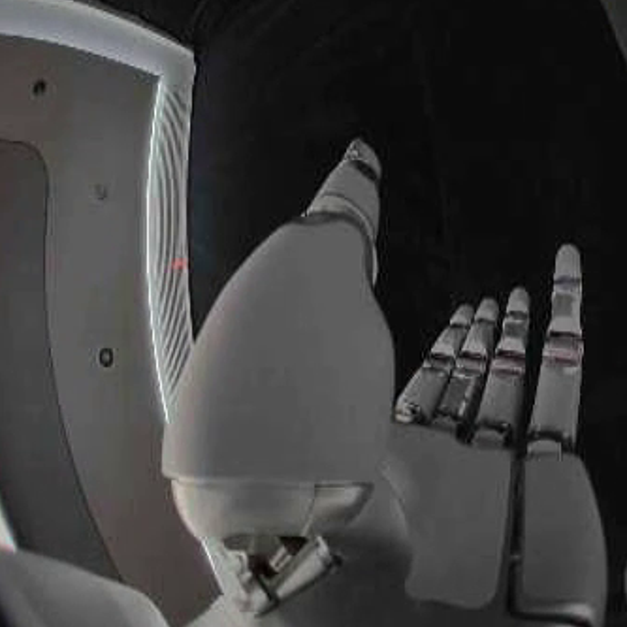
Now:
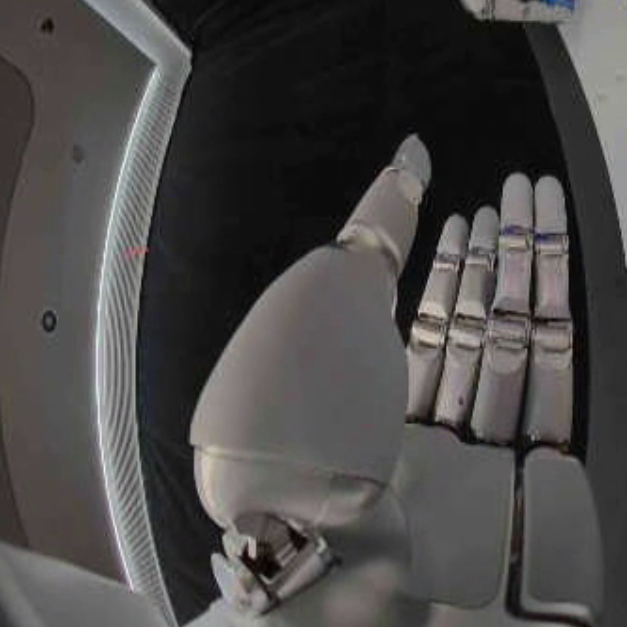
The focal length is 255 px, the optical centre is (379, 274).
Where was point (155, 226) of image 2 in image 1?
[191, 233]
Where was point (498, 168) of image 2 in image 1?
[550, 107]
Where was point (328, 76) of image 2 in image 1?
[341, 34]
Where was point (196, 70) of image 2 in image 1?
[201, 67]
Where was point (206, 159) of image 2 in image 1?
[228, 154]
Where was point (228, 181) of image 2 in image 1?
[255, 172]
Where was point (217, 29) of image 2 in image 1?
[213, 19]
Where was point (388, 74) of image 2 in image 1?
[408, 16]
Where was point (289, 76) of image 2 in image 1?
[298, 45]
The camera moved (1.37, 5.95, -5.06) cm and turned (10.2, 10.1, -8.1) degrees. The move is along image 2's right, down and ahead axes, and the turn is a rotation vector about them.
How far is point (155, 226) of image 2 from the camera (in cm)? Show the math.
Same point in image 1: (191, 233)
Lens distortion: too large to triangulate
Depth ≈ 96.9 cm
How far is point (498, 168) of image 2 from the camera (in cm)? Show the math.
Same point in image 1: (550, 107)
Lens distortion: too large to triangulate
Depth ≈ 57.6 cm
